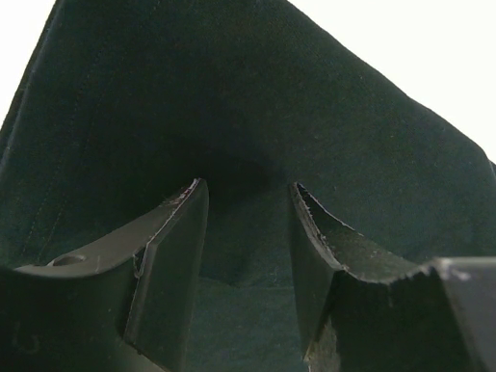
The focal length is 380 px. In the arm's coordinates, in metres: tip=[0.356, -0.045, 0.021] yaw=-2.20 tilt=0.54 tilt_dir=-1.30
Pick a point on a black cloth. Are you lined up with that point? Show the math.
Black cloth: at (175, 72)
Where the gripper would land: (245, 190)
Offset right in the picture ≈ -0.022 m
Offset up in the picture ≈ 0.049 m
Picture right, in the arm's axes = (cos(yaw), sin(yaw)) = (cos(-2.20), sin(-2.20)) = (-0.589, -0.808)
Picture up, in the arm's axes = (-sin(yaw), cos(yaw)) = (0.808, -0.589)
Move = offset right · picture right + offset up · picture up = -0.022 · (-0.589, -0.808) + 0.049 · (0.808, -0.589) = (0.053, -0.011) m
New position = tip + move = (0.356, -0.045) + (0.053, -0.011) = (0.409, -0.056) m
Distance to move = √(0.053² + (-0.011)²) = 0.054 m
Lined up (within 0.02 m)? 0.054 ≥ 0.02, so no
